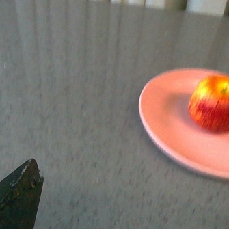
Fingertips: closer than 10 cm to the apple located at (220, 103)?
No.
